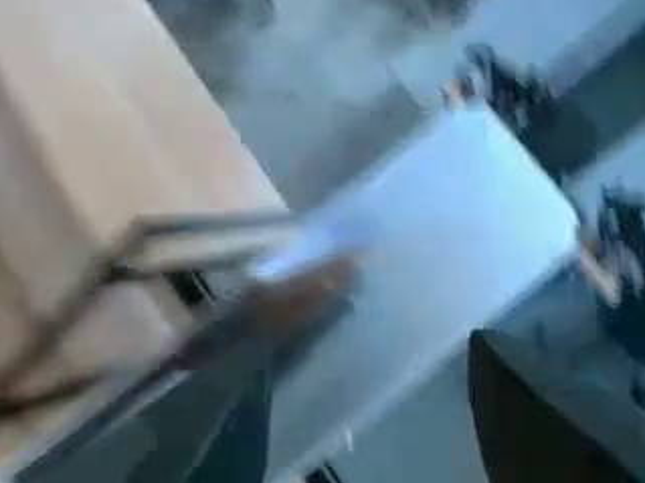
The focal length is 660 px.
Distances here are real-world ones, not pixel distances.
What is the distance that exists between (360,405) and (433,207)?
0.102 m

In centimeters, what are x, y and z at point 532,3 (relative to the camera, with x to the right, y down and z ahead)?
(118.6, -134.5, 372.6)

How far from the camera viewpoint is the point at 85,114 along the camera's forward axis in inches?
14.62

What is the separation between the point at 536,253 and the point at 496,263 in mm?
22

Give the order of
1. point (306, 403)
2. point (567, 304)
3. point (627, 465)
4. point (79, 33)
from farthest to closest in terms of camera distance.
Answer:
point (567, 304), point (79, 33), point (306, 403), point (627, 465)

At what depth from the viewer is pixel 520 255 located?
327 millimetres

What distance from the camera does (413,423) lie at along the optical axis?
8.245 feet

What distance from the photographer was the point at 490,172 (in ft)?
1.126

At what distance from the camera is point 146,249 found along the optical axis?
0.999ft

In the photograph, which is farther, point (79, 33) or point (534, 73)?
point (534, 73)

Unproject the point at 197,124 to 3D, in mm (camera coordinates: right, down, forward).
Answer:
(-87, -81, 458)

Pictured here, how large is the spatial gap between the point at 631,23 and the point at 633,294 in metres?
1.456

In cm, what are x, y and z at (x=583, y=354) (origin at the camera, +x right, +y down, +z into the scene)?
(134.5, 58.3, 339.8)

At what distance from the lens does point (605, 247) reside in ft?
11.227

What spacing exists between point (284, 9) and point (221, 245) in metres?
4.271

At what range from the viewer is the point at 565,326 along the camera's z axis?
340.3 cm

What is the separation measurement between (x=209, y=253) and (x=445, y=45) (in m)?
3.823

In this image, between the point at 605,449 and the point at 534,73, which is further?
the point at 534,73

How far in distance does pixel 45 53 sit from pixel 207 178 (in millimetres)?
118

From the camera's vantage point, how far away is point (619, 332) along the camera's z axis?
10.865ft

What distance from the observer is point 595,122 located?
11.926 ft

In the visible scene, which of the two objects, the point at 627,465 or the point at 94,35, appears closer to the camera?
the point at 627,465

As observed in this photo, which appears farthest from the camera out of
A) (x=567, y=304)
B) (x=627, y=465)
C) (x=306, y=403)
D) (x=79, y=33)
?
(x=567, y=304)
